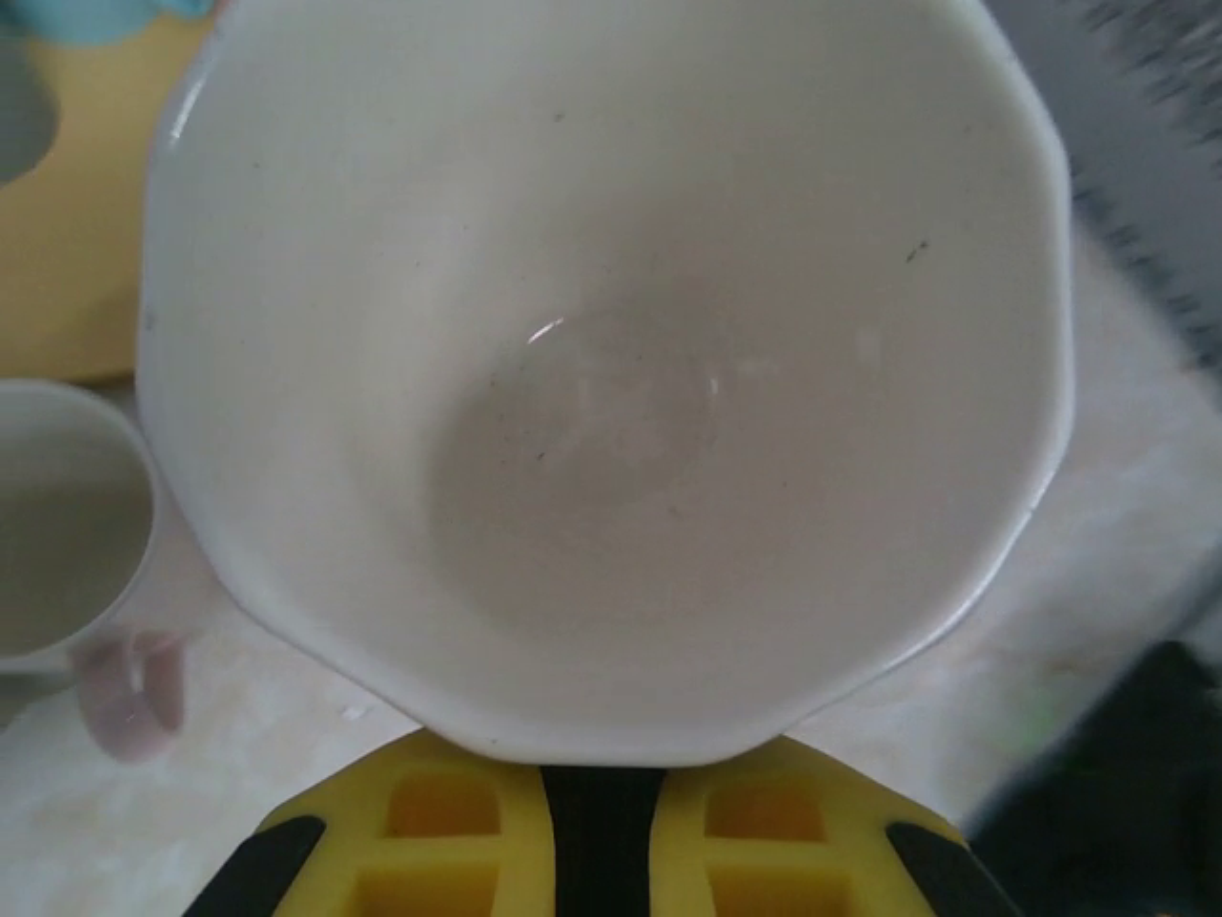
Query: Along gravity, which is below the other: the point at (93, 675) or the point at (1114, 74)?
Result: point at (1114, 74)
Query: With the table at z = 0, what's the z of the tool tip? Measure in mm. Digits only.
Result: 230
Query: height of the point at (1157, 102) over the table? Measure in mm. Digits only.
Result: 33
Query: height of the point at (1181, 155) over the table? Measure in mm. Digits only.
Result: 24
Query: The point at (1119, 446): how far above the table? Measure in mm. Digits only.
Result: 0
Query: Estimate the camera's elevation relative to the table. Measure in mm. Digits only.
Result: 328
